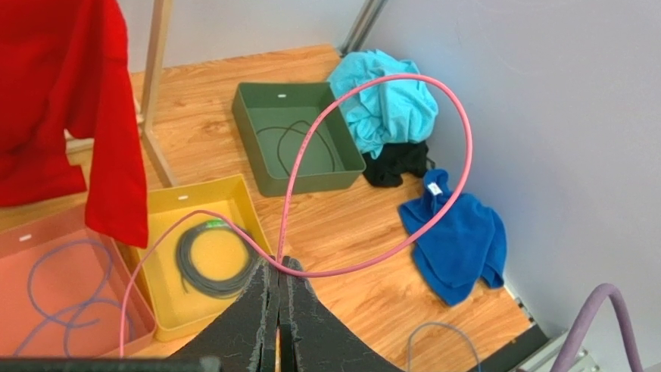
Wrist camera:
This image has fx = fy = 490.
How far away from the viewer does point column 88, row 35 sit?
37.1cm

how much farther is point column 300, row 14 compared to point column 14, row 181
34.7cm

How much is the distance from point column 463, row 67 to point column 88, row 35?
71.7cm

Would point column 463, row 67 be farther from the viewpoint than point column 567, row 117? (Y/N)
Y

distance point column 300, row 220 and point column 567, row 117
44.9cm

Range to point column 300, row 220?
81.6cm

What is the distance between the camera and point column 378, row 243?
85.3cm

